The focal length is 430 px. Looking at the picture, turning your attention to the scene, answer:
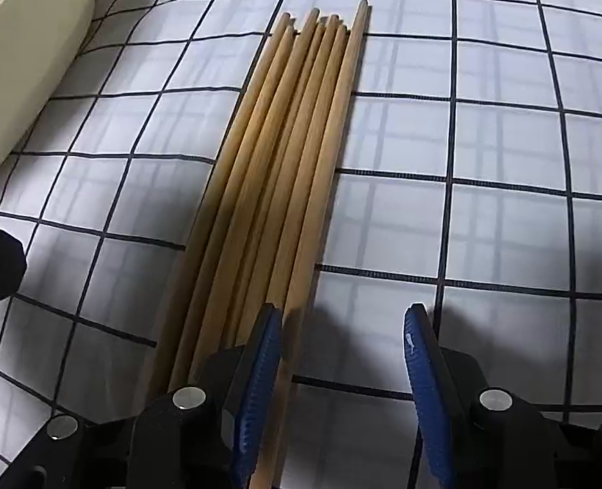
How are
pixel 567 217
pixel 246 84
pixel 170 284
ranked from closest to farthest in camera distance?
pixel 567 217
pixel 170 284
pixel 246 84

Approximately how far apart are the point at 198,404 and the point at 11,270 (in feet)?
0.23

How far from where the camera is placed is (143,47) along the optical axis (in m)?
0.22

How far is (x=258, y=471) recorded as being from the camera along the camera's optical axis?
12.3 centimetres

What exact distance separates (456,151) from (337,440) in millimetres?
113

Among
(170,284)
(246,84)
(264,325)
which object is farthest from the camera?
(246,84)

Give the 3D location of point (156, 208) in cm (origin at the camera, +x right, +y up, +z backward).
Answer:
(-6.2, 1.5, -17.4)

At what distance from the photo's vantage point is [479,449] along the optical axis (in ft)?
0.22

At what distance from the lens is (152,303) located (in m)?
0.16

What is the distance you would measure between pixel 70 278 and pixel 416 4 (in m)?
0.21

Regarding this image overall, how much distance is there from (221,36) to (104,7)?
0.431 ft

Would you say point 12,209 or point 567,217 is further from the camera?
point 12,209

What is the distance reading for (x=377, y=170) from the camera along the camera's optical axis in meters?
0.16

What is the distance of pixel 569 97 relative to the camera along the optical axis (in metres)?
0.15

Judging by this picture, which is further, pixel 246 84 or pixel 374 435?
pixel 246 84

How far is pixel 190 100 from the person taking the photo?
19.3cm

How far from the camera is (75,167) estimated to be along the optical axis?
197 millimetres

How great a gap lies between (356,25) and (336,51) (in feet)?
0.07

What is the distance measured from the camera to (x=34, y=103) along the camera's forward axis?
20.6 centimetres

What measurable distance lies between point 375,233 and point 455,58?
0.306 feet

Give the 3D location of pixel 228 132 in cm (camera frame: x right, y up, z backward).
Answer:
(-3.2, 4.9, -18.1)

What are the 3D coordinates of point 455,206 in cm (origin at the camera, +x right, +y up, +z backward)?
(5.5, 1.4, -14.5)

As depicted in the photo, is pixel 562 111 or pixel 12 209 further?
pixel 12 209
